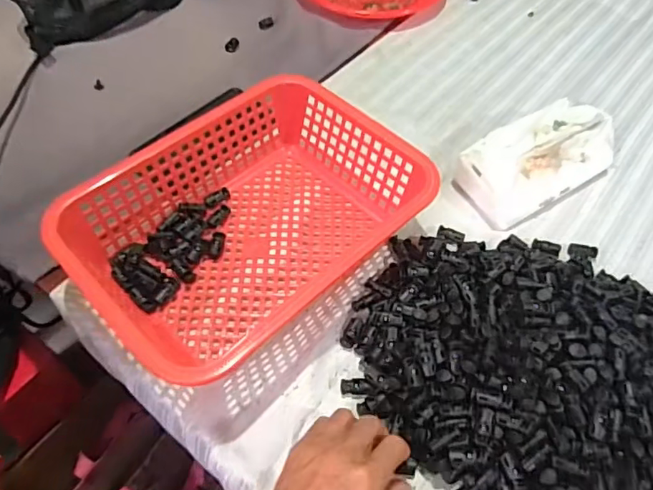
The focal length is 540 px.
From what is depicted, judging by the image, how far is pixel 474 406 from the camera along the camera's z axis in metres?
0.412

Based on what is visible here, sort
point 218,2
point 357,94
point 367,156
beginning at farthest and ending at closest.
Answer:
point 218,2 > point 357,94 > point 367,156

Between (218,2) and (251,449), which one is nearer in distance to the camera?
(251,449)

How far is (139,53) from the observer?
68.6 cm

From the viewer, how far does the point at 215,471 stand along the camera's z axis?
1.391 feet

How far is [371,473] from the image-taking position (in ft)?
1.126

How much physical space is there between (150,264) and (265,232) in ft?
0.373

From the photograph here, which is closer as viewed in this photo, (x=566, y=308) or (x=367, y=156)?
(x=566, y=308)

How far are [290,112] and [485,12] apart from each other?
37.3cm

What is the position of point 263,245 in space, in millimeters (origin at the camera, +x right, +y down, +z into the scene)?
(-62, 0, 530)

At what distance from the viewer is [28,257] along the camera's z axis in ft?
1.733

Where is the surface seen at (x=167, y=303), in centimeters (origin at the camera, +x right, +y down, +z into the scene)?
(-14.3, 5.3, 48.9)

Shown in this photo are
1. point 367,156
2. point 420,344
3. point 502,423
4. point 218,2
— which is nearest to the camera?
point 502,423

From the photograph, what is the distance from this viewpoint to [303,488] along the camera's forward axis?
342 millimetres

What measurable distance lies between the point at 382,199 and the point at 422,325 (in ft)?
0.477

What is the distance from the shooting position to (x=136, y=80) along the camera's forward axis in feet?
2.188

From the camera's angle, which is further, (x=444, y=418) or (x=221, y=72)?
(x=221, y=72)

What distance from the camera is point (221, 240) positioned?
0.522m

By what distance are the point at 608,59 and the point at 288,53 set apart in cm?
42.7

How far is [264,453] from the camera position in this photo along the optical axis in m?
0.422

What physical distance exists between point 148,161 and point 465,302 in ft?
1.016

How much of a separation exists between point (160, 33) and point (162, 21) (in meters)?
0.025

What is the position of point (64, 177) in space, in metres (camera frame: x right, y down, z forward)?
(-0.287, -0.074, 0.591)
